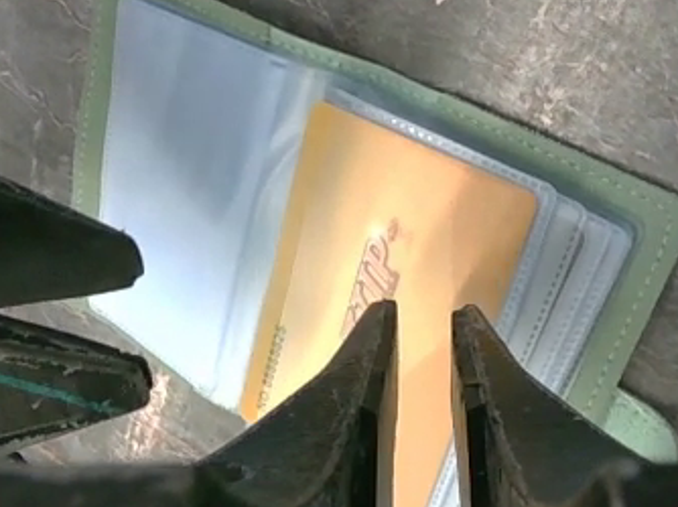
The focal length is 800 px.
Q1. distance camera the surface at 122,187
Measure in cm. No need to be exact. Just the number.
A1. 22

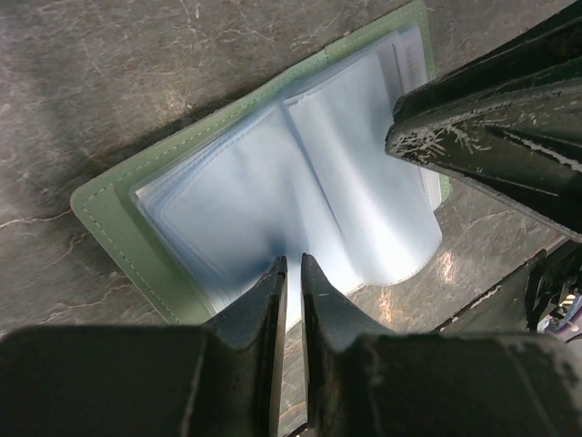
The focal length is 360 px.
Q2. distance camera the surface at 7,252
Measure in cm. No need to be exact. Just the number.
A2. 10

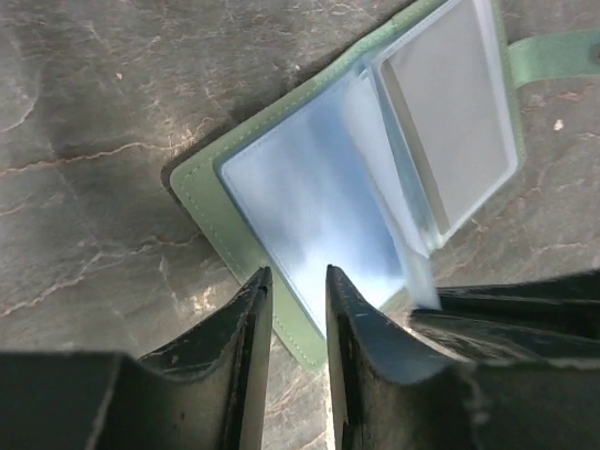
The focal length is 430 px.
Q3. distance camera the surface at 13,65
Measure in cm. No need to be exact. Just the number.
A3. 11

